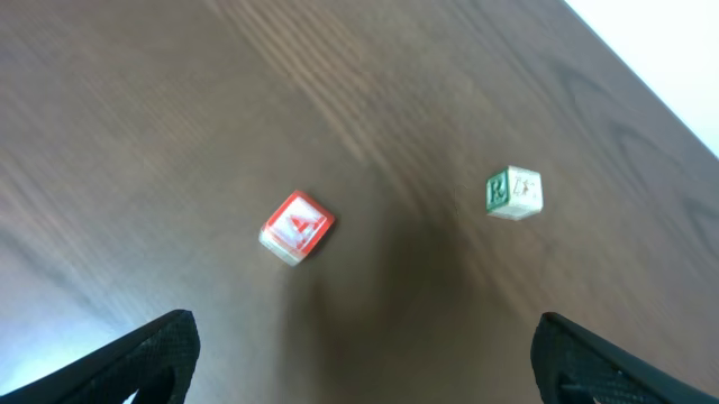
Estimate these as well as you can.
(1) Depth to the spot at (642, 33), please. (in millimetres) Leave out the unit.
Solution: 410
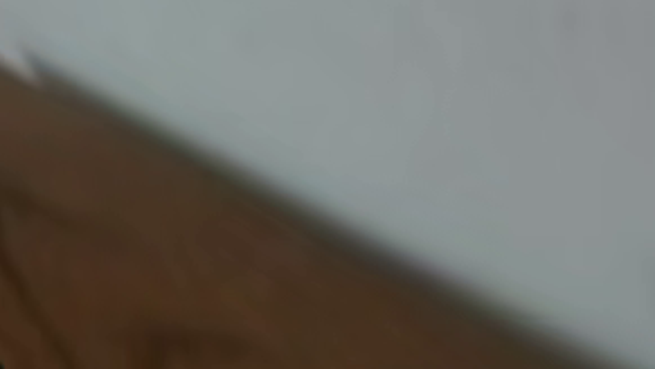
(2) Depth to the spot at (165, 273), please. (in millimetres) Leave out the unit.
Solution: 412
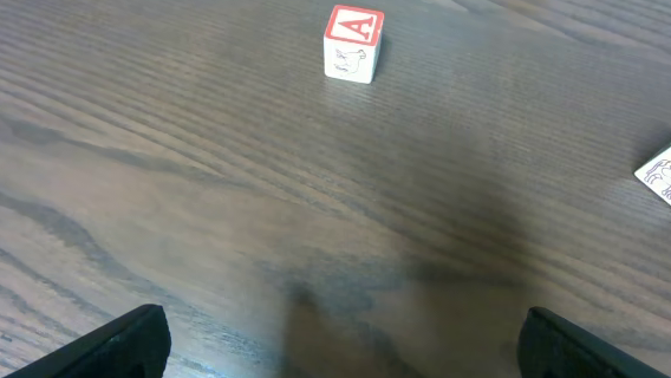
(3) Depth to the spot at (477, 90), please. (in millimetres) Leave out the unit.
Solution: 239
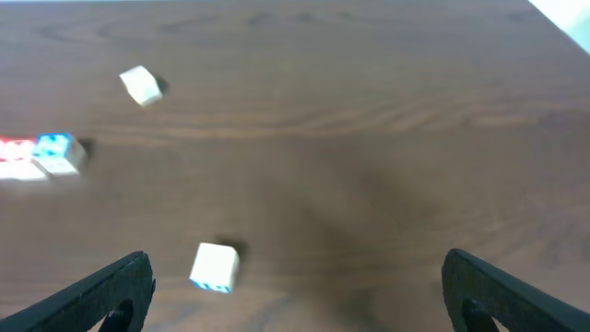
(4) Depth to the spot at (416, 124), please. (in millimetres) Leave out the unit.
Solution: 384
